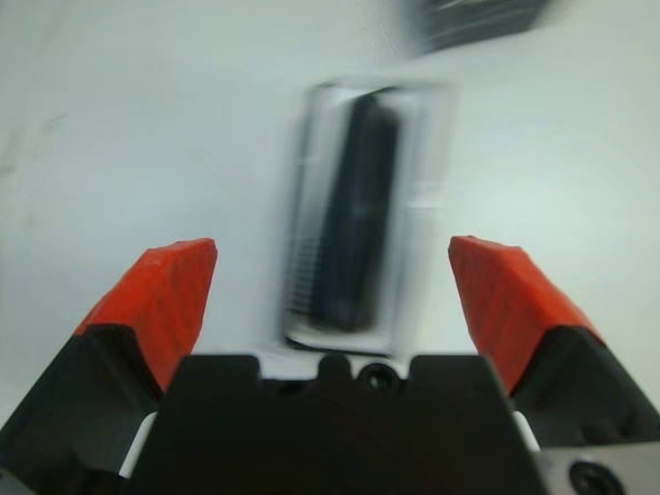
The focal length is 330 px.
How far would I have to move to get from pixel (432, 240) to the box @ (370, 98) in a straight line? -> about 6.1 cm
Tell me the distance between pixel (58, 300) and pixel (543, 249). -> about 22.0 cm
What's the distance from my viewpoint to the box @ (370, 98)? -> about 12.9 cm
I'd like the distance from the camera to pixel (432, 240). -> about 14.2 cm
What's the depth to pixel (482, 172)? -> about 14.3 cm
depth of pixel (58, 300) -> about 15.9 cm
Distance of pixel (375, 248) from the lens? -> about 12.2 cm
